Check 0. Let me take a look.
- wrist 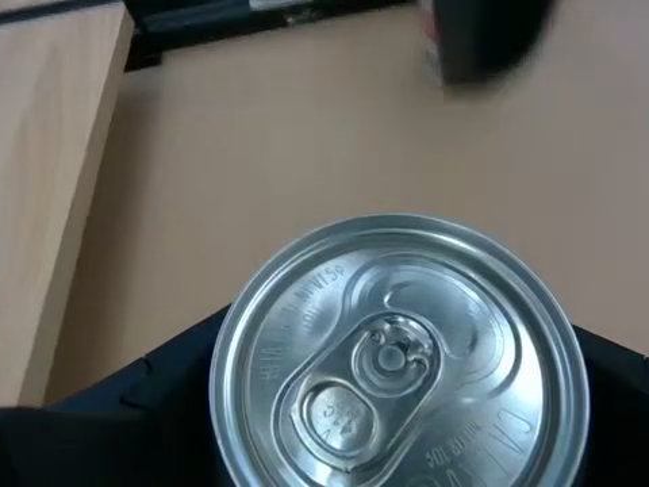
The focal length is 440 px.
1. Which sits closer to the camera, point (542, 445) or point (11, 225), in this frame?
point (542, 445)
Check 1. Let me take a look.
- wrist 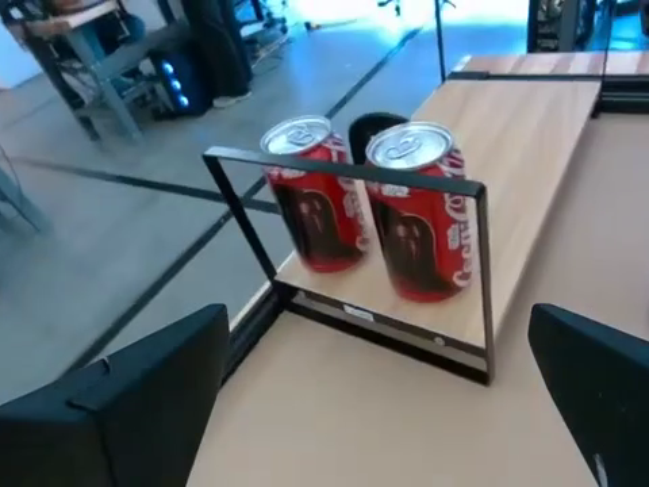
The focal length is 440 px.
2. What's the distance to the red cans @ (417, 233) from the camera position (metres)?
0.277m
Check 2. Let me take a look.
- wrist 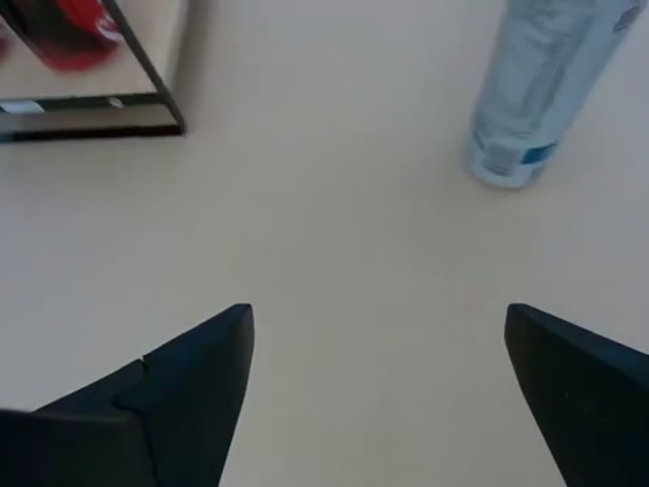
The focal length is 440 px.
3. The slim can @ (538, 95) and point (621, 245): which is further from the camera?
point (621, 245)
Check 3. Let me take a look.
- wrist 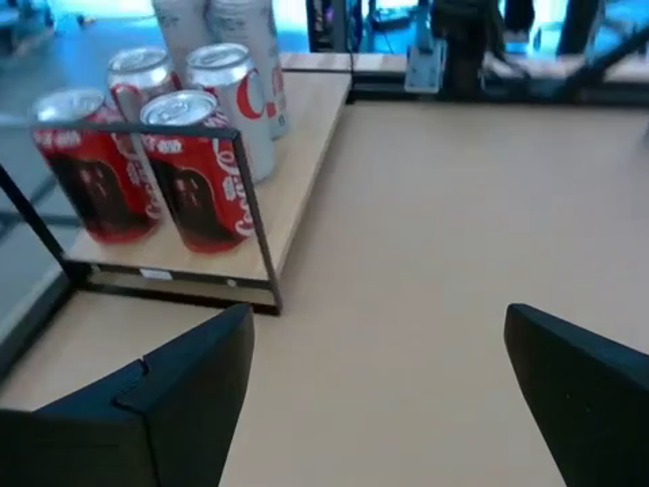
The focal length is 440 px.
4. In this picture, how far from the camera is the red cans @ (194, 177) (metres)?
0.318m
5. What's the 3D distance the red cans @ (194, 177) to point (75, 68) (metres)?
3.418m
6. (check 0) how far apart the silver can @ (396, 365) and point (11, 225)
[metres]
0.205m
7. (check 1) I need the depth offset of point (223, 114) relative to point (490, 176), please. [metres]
2.819m
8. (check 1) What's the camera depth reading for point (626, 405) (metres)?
0.073m
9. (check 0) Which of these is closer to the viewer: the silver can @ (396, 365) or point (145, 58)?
the silver can @ (396, 365)
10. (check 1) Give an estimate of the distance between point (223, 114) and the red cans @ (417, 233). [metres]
3.207m
